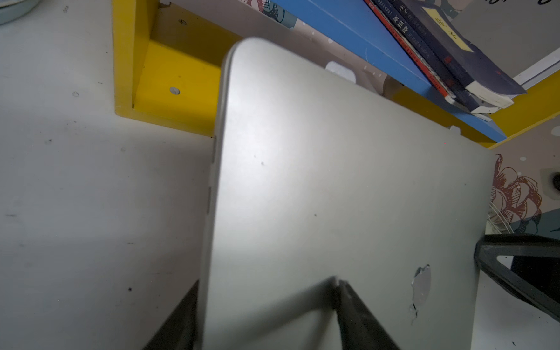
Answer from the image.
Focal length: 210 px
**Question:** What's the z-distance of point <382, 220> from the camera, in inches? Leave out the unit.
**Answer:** 4.2

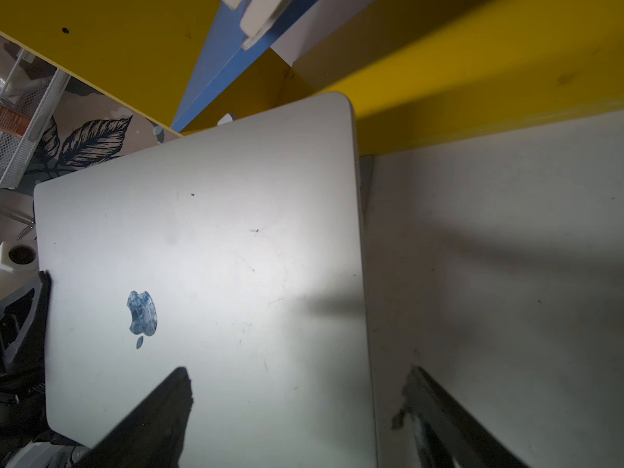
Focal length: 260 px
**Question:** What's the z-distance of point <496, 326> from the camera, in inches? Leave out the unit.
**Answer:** 5.9

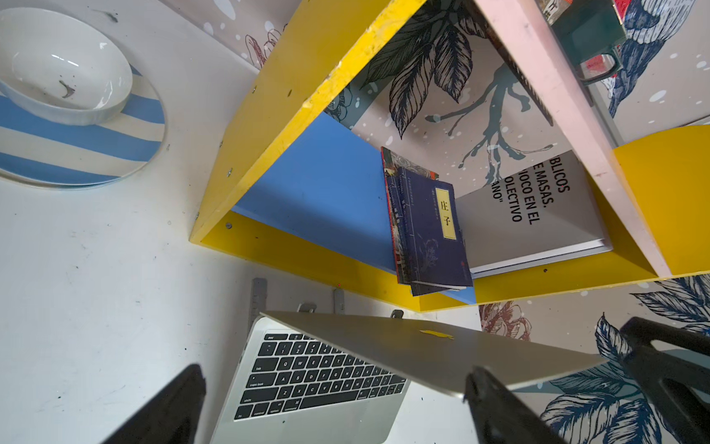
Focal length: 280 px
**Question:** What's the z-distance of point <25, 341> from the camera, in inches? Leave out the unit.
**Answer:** 9.9

